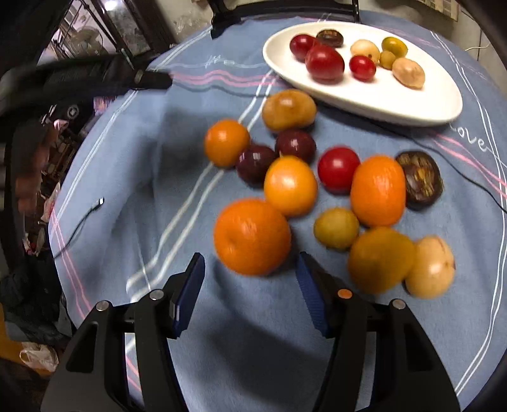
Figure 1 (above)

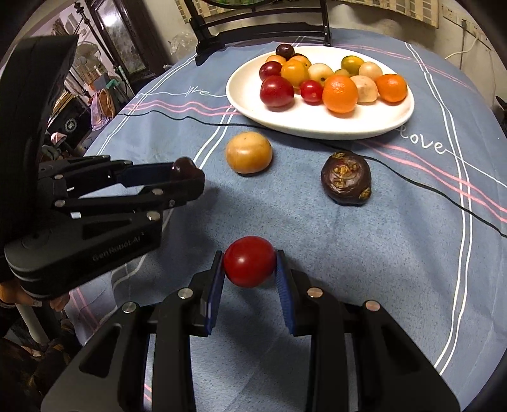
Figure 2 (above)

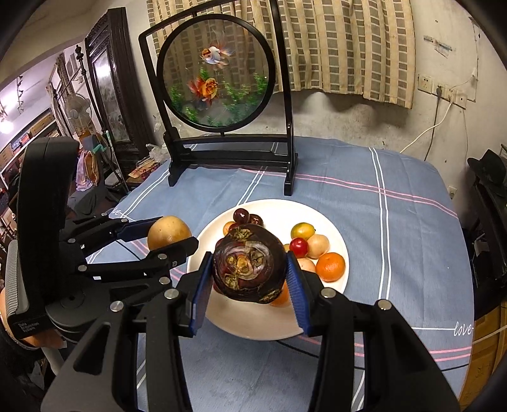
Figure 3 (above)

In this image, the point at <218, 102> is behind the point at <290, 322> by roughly 0.17m.
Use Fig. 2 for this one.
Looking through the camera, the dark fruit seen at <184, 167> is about 0.15m away.
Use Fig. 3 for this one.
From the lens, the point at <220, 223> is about 0.36m away.
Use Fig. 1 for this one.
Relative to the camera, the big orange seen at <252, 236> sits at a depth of 0.10m.
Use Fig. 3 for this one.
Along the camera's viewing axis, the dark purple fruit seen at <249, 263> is 0.10m out.
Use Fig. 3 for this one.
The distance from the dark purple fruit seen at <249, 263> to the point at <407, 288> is 0.29m.
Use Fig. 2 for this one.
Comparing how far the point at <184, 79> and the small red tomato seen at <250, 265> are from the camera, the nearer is the small red tomato seen at <250, 265>.
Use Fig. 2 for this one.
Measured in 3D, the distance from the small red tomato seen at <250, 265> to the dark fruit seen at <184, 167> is 0.10m.
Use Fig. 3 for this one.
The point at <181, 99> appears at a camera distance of 0.41m.
